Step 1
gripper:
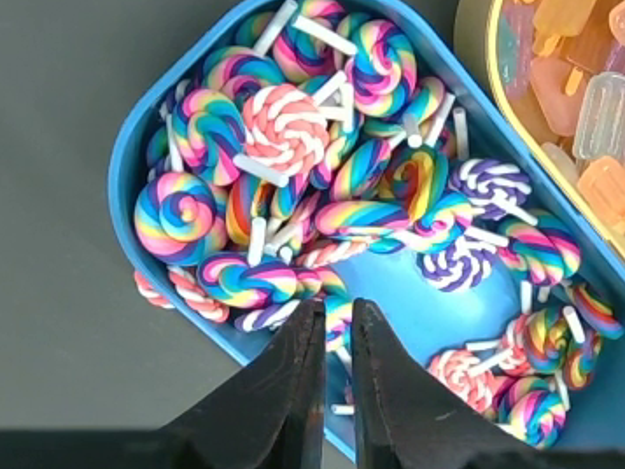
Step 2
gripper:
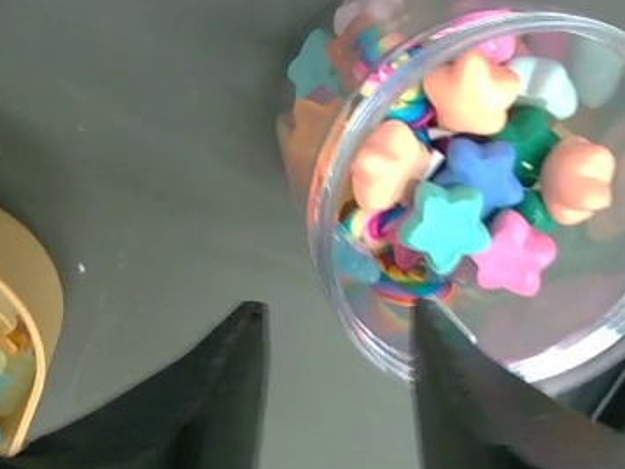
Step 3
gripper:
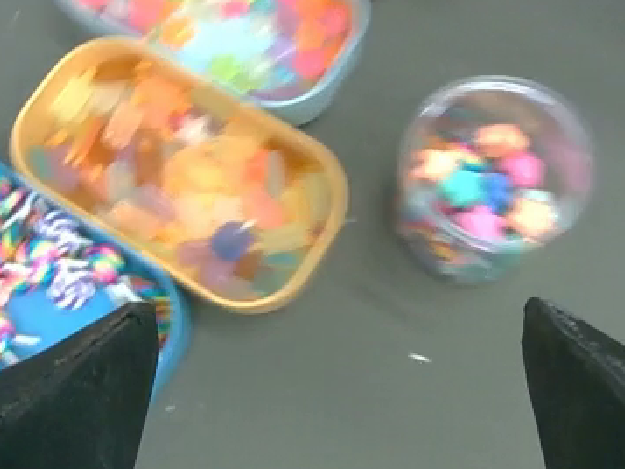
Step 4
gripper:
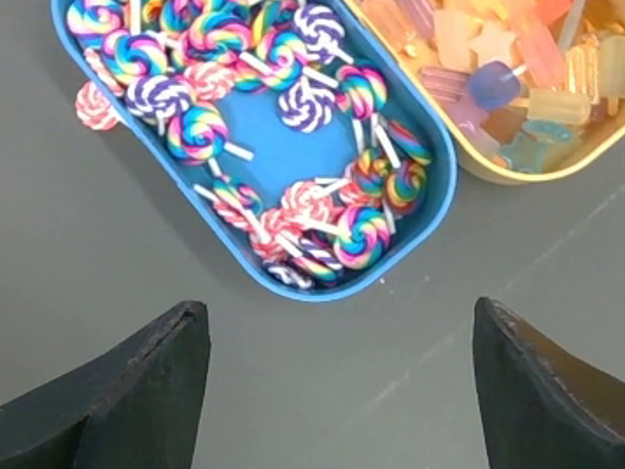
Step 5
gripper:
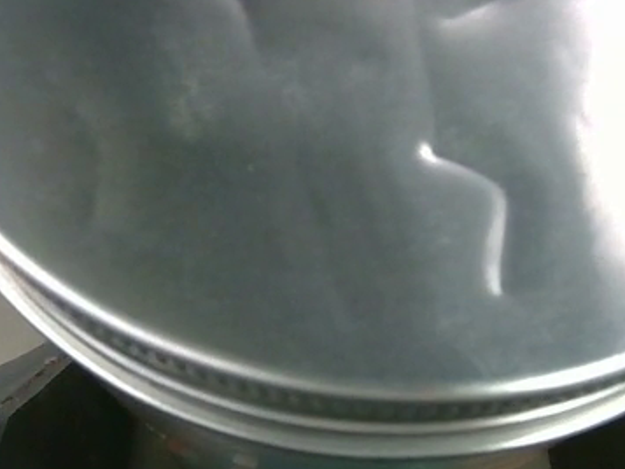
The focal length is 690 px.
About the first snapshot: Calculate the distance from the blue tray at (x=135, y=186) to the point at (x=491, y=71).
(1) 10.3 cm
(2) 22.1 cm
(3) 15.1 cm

1

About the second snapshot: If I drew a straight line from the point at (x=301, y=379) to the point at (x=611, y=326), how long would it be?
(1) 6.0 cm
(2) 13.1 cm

2

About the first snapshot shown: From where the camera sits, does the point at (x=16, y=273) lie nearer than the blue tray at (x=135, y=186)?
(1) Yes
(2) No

2

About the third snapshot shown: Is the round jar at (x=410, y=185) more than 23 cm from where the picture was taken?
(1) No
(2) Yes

2

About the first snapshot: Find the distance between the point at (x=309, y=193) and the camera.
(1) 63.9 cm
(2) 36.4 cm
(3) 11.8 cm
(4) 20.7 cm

4

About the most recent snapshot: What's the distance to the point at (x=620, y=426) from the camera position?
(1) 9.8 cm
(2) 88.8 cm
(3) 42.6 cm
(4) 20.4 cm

1

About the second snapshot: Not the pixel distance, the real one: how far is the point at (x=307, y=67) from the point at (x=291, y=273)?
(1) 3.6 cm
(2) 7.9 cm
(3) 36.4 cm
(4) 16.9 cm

2

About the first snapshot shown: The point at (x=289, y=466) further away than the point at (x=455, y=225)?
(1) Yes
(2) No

2

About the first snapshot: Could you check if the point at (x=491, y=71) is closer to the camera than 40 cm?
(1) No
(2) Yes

2

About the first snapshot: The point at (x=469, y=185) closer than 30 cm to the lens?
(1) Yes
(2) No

1

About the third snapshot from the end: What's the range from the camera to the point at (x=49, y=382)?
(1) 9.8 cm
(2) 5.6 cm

1

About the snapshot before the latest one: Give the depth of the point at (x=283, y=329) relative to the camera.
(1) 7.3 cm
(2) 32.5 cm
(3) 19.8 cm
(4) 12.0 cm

2

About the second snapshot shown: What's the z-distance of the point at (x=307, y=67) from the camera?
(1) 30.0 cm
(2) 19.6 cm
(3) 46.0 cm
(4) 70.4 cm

2

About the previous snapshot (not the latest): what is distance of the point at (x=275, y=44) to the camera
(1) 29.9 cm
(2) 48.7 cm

1

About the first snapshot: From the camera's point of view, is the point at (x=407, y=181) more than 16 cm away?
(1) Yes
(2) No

1

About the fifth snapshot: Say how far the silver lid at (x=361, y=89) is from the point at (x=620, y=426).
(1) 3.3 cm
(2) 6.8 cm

2

